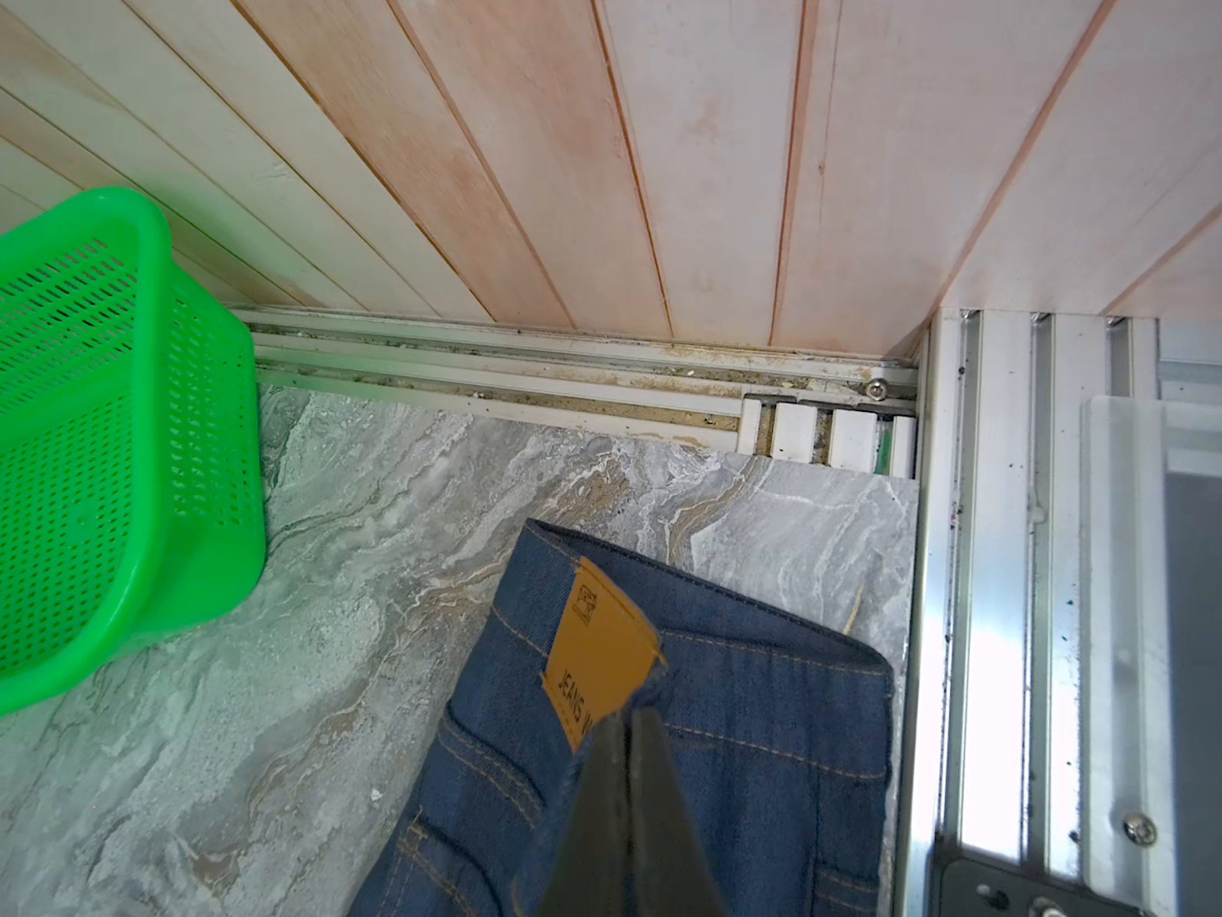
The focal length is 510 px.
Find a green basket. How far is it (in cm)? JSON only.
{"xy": [80, 445], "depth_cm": 39.3}
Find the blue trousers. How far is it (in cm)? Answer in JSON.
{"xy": [779, 716], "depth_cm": 23.2}
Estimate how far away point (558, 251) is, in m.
0.282
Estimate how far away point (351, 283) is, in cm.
36.7
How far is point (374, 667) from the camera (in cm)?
28.9
